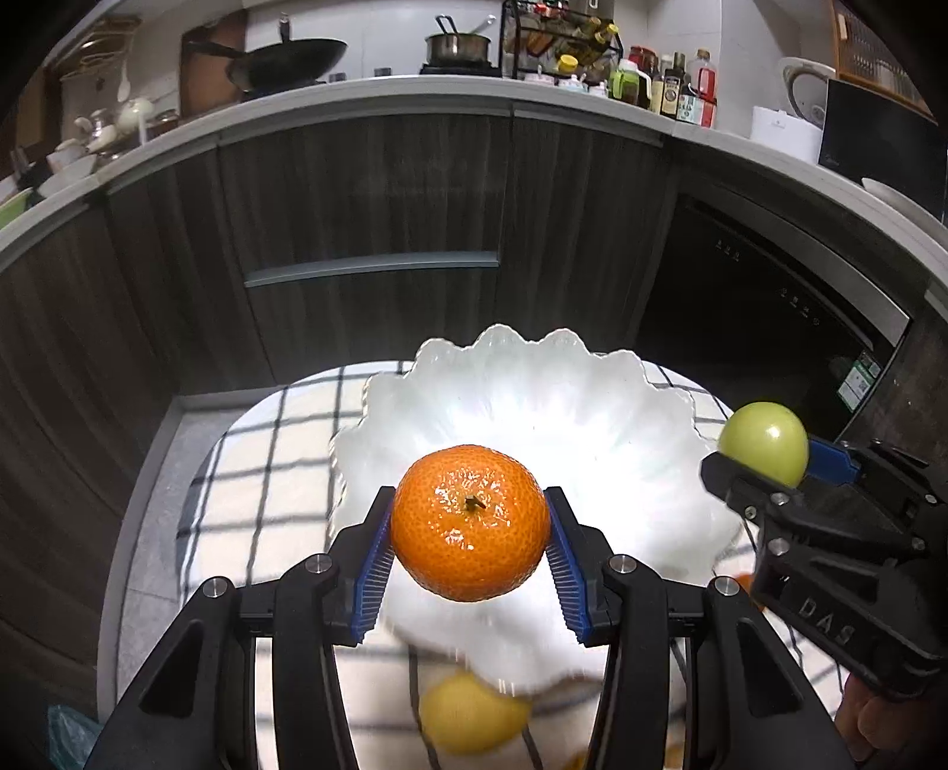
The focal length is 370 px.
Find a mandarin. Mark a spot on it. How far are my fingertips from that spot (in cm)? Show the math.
Where the fingertips would meet: pixel (469, 498), depth ≈ 13.1 cm
Mandarin: pixel (470, 522), depth ≈ 8.7 cm
Ahead = object depth − fingertip depth = 8.7 − 13.1 = -4.4 cm
Right of the fingertips ≈ 0.0 cm
Down from the fingertips ≈ -0.5 cm
Distance = √(ahead² + right² + down²) = √((-4.4)² + 0.0² + (-0.5)²) = 4.4 cm
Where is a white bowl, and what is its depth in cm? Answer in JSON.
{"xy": [592, 414], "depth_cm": 32.0}
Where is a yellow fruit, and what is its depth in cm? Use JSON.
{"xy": [474, 716], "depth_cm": 12.8}
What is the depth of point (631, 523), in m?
0.26
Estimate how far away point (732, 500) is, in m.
0.11
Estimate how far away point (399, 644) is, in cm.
19.4
